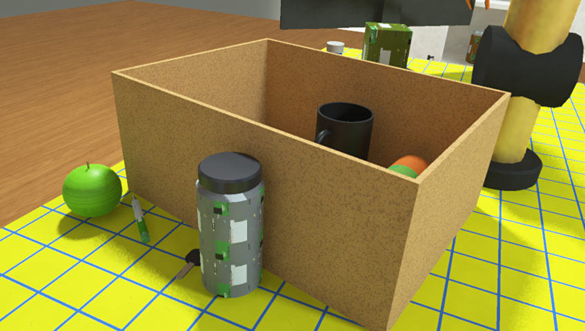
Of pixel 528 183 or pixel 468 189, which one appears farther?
pixel 528 183

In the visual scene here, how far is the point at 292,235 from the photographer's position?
16.95 inches

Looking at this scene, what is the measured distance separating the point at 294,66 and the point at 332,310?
428 millimetres

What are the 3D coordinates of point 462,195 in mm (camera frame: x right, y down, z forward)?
(197, 35, 495)

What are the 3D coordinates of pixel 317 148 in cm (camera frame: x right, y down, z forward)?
(2.2, -1.5, 37.1)

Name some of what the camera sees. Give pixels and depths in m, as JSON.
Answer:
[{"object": "jar", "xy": [230, 223], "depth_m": 0.387}, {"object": "monitor", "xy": [372, 12], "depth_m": 1.105}, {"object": "key", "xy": [192, 261], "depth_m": 0.478}, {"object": "pen", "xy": [140, 221], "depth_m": 0.528}]

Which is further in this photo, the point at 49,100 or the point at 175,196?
the point at 49,100

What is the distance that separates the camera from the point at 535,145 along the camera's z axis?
2.700ft

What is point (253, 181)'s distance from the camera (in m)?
0.382

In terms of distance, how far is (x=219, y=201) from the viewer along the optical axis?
1.235ft

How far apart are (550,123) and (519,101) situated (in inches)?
15.14

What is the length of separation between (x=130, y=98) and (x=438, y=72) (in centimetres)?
97.3

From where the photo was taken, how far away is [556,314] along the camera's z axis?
442 millimetres

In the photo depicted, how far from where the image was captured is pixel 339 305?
0.425 metres

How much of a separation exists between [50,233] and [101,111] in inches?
84.30

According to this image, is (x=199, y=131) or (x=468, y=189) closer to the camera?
(x=199, y=131)

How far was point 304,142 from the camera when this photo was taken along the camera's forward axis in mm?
378

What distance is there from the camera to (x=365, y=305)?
0.404 meters
